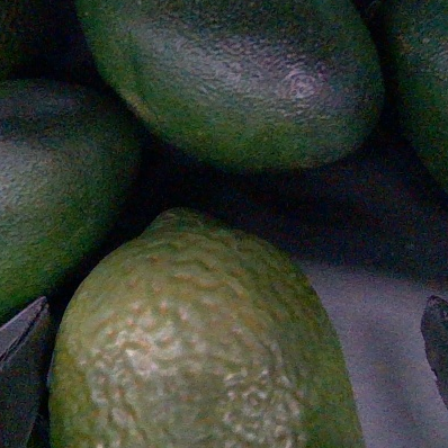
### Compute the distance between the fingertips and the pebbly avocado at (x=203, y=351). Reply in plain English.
The Euclidean distance from the gripper fingertips to the pebbly avocado at (x=203, y=351) is 0.028 metres.

